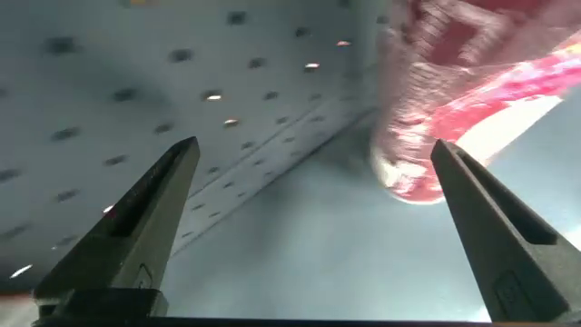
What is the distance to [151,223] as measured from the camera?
0.269 ft

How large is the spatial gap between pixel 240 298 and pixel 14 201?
0.460 feet

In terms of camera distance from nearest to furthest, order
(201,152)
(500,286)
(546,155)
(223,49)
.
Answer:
(500,286), (223,49), (201,152), (546,155)

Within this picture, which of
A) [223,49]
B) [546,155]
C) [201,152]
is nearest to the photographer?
[223,49]

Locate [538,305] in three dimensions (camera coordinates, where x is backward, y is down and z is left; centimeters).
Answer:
(-6.7, 3.2, -5.7)

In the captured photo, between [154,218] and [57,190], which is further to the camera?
[57,190]

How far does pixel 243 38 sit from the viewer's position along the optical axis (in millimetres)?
122

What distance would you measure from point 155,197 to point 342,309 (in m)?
0.154

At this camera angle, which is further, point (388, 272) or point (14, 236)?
point (388, 272)

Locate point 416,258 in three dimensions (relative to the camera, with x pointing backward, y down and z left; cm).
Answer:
(-19.7, 6.1, -8.4)

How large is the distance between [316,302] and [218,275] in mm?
72

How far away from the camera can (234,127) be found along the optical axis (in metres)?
0.162

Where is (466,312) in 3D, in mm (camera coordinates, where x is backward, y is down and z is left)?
(-181, 90, -109)

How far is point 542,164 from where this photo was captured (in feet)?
0.670

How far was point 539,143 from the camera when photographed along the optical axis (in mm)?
210

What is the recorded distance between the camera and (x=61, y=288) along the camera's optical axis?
0.062 meters

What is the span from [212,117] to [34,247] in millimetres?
107

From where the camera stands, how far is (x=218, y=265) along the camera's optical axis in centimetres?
21.7

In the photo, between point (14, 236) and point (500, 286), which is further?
point (14, 236)

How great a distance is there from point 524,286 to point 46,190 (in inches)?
6.59

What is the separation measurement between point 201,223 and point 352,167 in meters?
0.120

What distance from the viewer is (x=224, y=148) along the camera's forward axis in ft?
0.559

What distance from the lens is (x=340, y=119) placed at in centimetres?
22.2
